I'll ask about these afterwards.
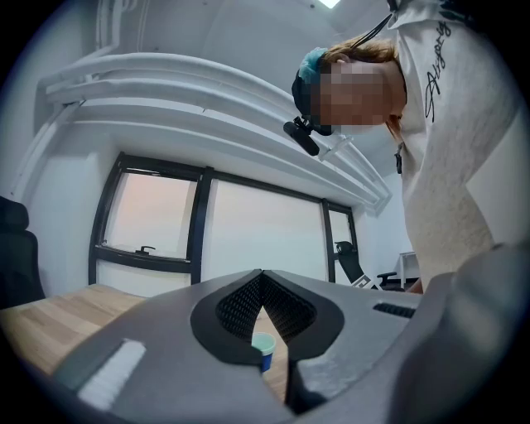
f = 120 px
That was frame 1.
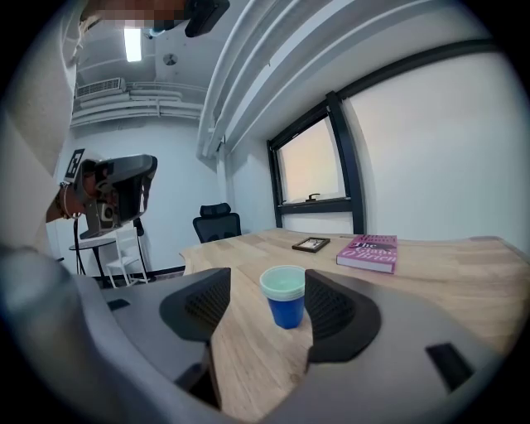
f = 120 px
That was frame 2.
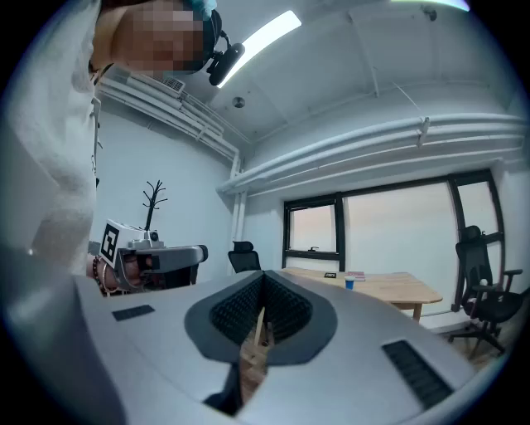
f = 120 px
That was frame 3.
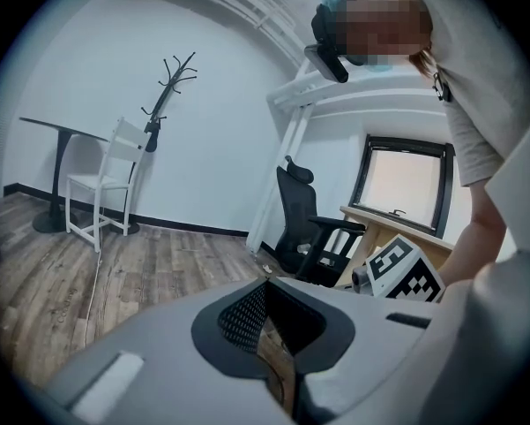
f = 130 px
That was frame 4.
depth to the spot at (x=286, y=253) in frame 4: 0.78 metres
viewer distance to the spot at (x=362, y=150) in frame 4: 1.20 metres
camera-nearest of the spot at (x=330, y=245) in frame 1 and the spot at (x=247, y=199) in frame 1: The spot at (x=247, y=199) in frame 1
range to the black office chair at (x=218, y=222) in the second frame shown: 1.33 metres
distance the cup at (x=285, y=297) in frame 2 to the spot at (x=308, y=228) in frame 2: 1.15 metres
